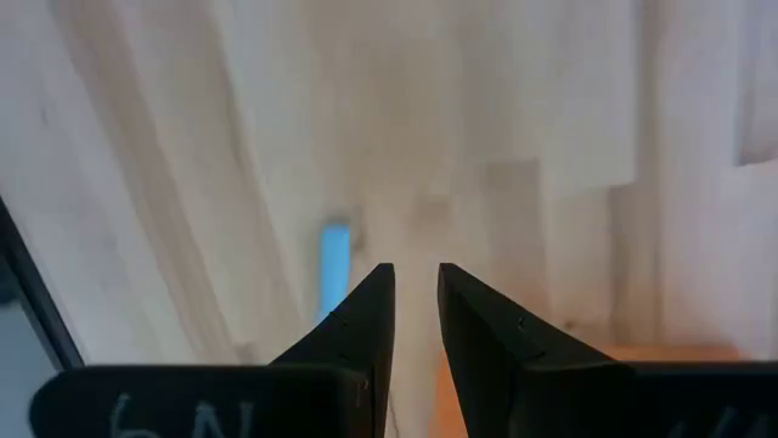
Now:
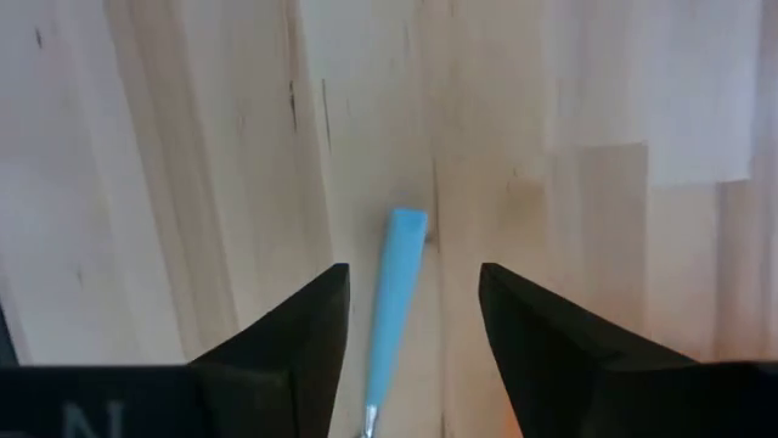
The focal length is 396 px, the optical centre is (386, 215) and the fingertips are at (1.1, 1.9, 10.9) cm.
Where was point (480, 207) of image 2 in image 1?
[398, 218]
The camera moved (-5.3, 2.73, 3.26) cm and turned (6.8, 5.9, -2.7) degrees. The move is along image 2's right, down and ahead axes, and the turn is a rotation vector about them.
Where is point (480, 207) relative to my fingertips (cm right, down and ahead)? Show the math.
Same point in image 1: (398, 218)
Lens distortion: small
Without the rotation = (398, 218) rotated by (-6.8, -5.9, 2.7) degrees = (356, 265)
Disparity in x = 356 - 480 = -124 px
Pixels from centre = 356 - 386 = -30 px
Depth = (focal length * move right - pixels from centre * move ahead) / disparity = (396 * (-5.3) - (-30) * 3.26) / (-124) = (-2098.8 - (-97.8)) / (-124) = -2001 / (-124) = 16.1 cm
Right of the camera = (x - centre x) * depth / focal length = (480 - 386) * 16.1 / 396 = 3.8 cm
Down from the camera = (y - centre y) * depth / focal length = (207 - 215) * 16.1 / 396 = -0.3 cm
Offset = (right, down, depth) - fingertips = (3.8, -0.3, 16.1) - (1.1, 1.9, 10.9) = (2.7, -2.2, 5.2) cm
If I closed now, would that point be between the fingertips? no
